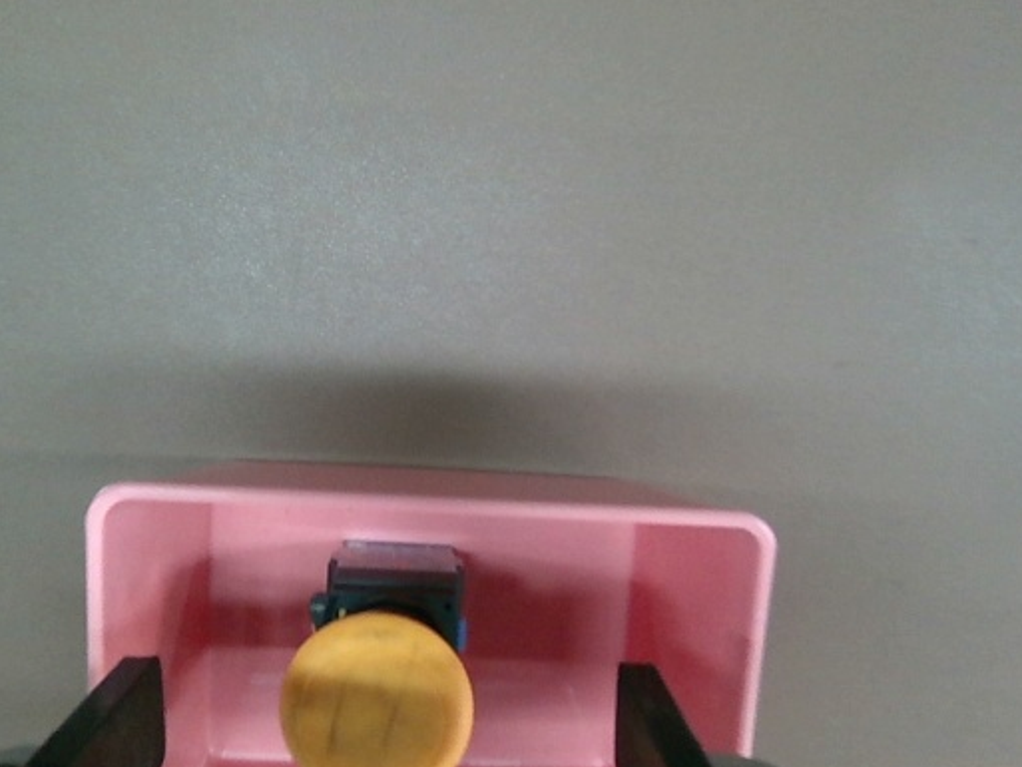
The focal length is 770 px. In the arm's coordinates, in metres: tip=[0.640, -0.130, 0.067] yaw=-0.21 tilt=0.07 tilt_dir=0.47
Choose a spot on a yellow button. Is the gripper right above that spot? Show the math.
Yellow button: pixel (377, 692)
Where the gripper would land: (396, 682)
Offset right in the picture ≈ -0.003 m
Offset up in the picture ≈ 0.005 m
Picture right, in the arm's axes = (cos(yaw), sin(yaw)) = (cos(-0.21), sin(-0.21)) = (0.978, -0.208)
Picture up, in the arm's axes = (-sin(yaw), cos(yaw)) = (0.208, 0.978)
Move = offset right × picture right + offset up × picture up = -0.003 × (0.978, -0.208) + 0.005 × (0.208, 0.978) = (-0.002, 0.006) m
Target = tip + move = (0.640, -0.130) + (-0.002, 0.006) = (0.638, -0.124) m
Distance to move = √((-0.002)² + 0.006²) = 0.006 m
Lined up (within 0.02 m)? 0.006 < 0.02, so yes
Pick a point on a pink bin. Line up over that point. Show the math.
Pink bin: pixel (594, 572)
Where the gripper would land: (396, 682)
Offset right in the picture ≈ 0.060 m
Offset up in the picture ≈ 0.003 m
Picture right, in the arm's axes = (cos(yaw), sin(yaw)) = (cos(-0.21), sin(-0.21)) = (0.978, -0.208)
Picture up, in the arm's axes = (-sin(yaw), cos(yaw)) = (0.208, 0.978)
Move = offset right × picture right + offset up × picture up = 0.060 × (0.978, -0.208) + 0.003 × (0.208, 0.978) = (0.059, -0.010) m
Target = tip + move = (0.640, -0.130) + (0.059, -0.010) = (0.699, -0.140) m
Distance to move = √(0.059² + (-0.010)²) = 0.060 m
Lined up already (within 0.02 m)? 0.060 ≥ 0.02, so no
